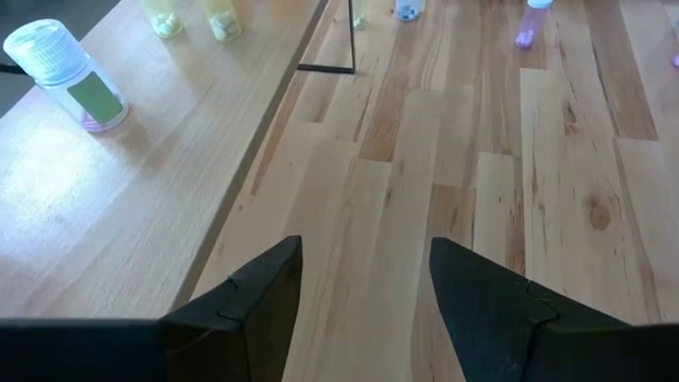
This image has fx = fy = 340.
When the pink bottle seen at (x=524, y=41) is moved over to the yellowish bottle seen at (x=218, y=19), does it end up farther from the camera or closer to it?
A: closer
B: farther
Answer: A: closer
Keeping the green label seen at (x=100, y=102) where it is, which way must the yellowish bottle seen at (x=218, y=19) be moved to reach it, right or left?
A: right
B: left
Answer: B: left
Which side of the yellowish bottle seen at (x=218, y=19) is the pink bottle seen at (x=524, y=41) on in the image, left or right?
A: left
B: right
Answer: B: right
quick depth q: does the pink bottle seen at (x=524, y=41) need to go farther from the cam or closer to the cam to get to the green label seen at (x=100, y=102)?
A: closer
B: farther
Answer: A: closer
Considering only the vertical axis of the image, is the green label seen at (x=100, y=102) down or up from the yellowish bottle seen at (x=218, y=19)?
A: down
B: up
Answer: A: down
Moving the pink bottle seen at (x=524, y=41) toward the green label seen at (x=100, y=102): up or down, as seen in the picture?
A: down
B: up
Answer: A: down
Is the measured width of the green label seen at (x=100, y=102) below 0.008 metres?
A: No
B: Yes
Answer: A: No
